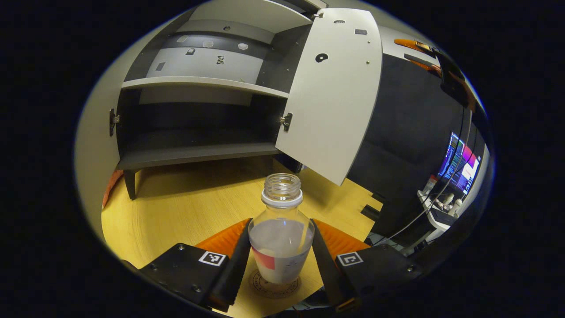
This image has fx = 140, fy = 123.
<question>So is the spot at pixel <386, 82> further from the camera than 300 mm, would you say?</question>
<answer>Yes.</answer>
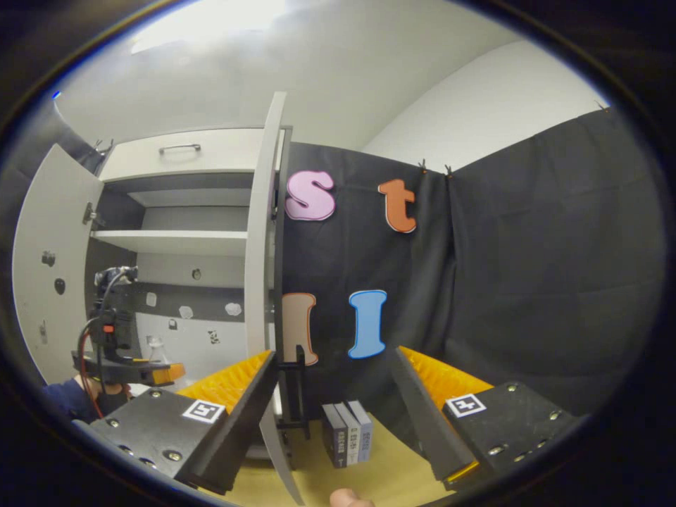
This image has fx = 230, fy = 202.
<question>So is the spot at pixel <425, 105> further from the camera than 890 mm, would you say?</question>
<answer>Yes.</answer>
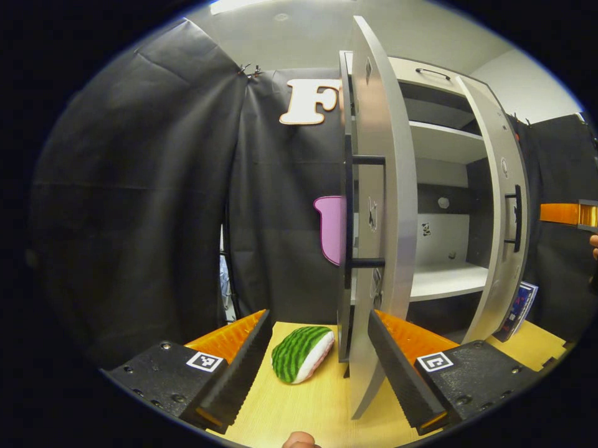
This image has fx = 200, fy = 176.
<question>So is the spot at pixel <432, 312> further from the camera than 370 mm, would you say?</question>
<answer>Yes.</answer>
